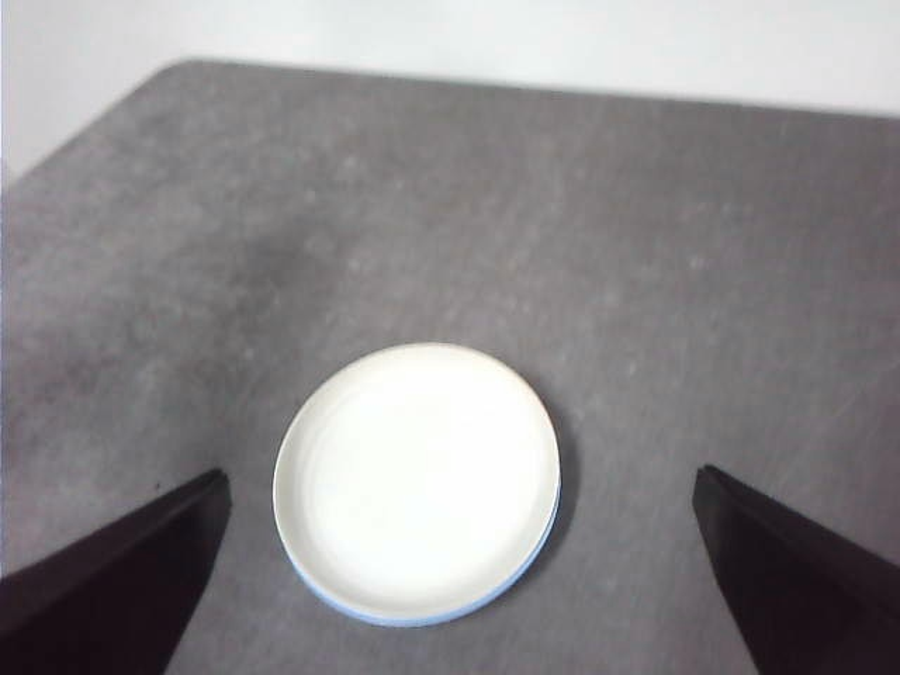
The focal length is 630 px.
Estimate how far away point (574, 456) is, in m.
0.473
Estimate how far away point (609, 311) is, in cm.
55.3
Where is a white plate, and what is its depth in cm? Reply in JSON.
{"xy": [416, 484], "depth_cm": 46.4}
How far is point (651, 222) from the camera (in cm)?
61.5
